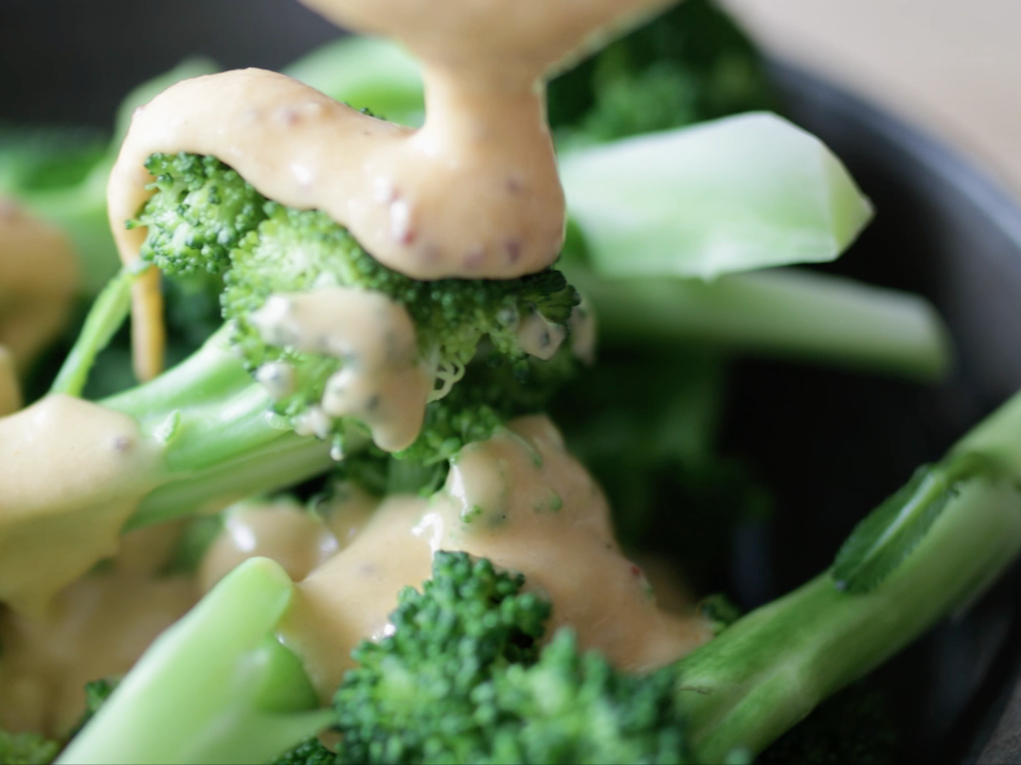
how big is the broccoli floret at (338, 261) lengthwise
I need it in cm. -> About 5.0 cm.
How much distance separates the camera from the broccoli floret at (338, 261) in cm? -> About 26.4 cm.
